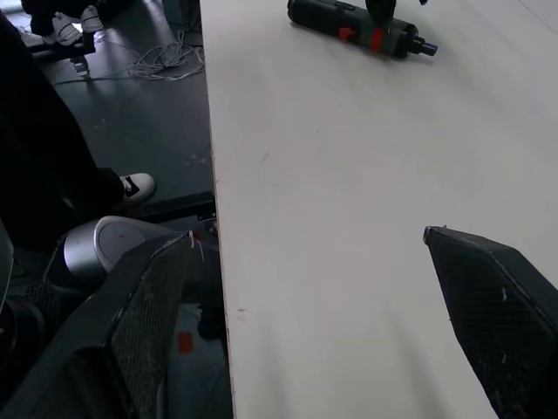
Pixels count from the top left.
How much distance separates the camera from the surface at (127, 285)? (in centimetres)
6.8 centimetres

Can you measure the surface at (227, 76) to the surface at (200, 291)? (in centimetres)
28.1 centimetres

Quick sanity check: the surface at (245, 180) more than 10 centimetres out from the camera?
Yes

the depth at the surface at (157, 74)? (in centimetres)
139.9 centimetres

